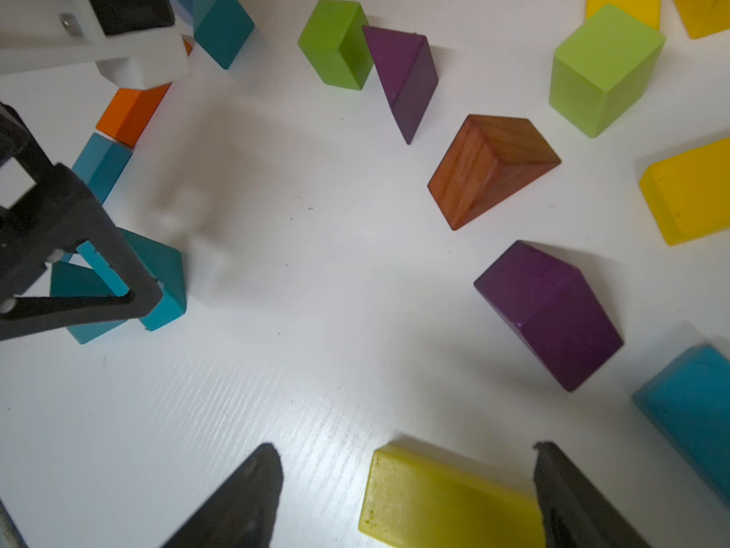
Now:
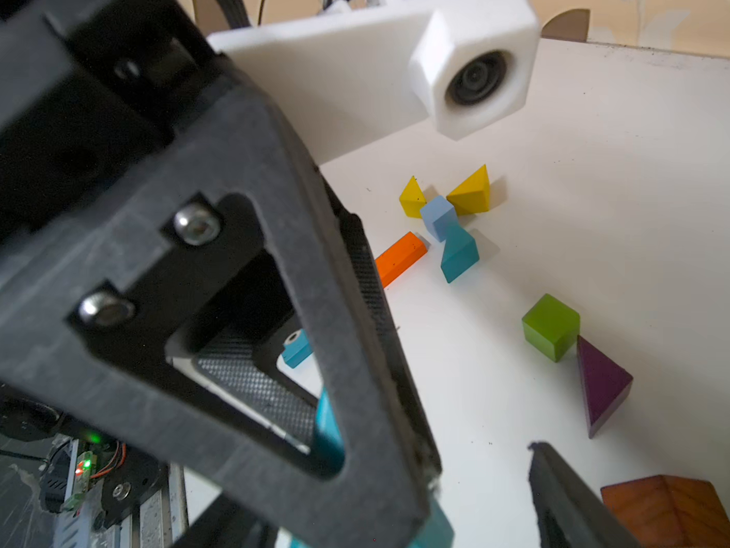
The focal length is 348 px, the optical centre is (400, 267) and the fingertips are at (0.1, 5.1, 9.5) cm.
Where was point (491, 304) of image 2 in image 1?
[280, 67]
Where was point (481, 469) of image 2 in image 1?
[304, 238]
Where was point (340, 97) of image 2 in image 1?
out of view
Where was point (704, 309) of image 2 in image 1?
out of view
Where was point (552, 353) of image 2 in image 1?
[350, 77]
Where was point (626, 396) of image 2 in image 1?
[434, 79]
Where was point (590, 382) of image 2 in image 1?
[381, 69]
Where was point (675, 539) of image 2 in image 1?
[491, 170]
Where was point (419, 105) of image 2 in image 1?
out of view
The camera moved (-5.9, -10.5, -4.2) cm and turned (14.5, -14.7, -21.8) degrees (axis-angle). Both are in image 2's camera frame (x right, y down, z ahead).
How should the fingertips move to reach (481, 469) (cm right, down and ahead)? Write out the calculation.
In image 1: (304, 238)
Lens distortion: small, but non-square pixels can throw off triangulation
Depth by eye: about 24.3 cm
Right of the camera: about 5.6 cm
Down from the camera: about 13.2 cm
Offset = (right, down, depth) - fingertips = (5.6, 13.2, 24.3) - (0.1, 5.1, 9.5) = (5.5, 8.1, 14.8) cm
Would the fingertips close on that exact spot? no
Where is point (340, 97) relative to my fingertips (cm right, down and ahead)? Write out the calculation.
In image 1: out of view, so can't triangulate
Depth by eye: about 9.7 cm
Right of the camera: about -1.7 cm
Down from the camera: about -4.4 cm
Offset = (right, down, depth) - fingertips = (-1.7, -4.4, 9.7) - (0.1, 5.1, 9.5) = (-1.8, -9.5, 0.2) cm
Would the fingertips close on that exact spot? no
